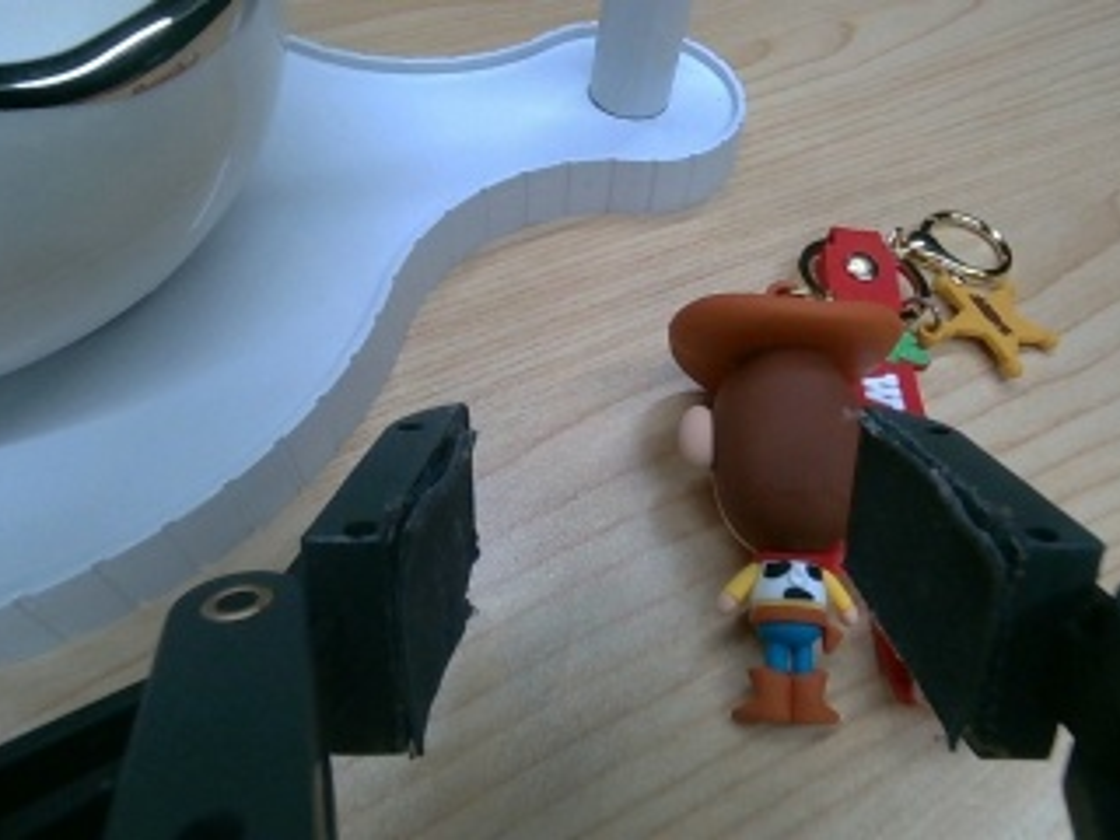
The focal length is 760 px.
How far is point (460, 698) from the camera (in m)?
0.117
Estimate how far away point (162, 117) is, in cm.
9.2
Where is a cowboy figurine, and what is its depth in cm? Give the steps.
Position in the image: (778, 351)
Opposite edges: (785, 295), (785, 722)
Apparent span = 722 - 295 = 427 px
Physical span ≈ 6.8 cm
Distance from the camera = focal length * physical span / apparent span = 760 * 6.8 / 427 = 12.1 cm
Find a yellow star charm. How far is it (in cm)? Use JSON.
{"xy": [985, 320], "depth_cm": 16.9}
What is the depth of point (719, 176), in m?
0.187
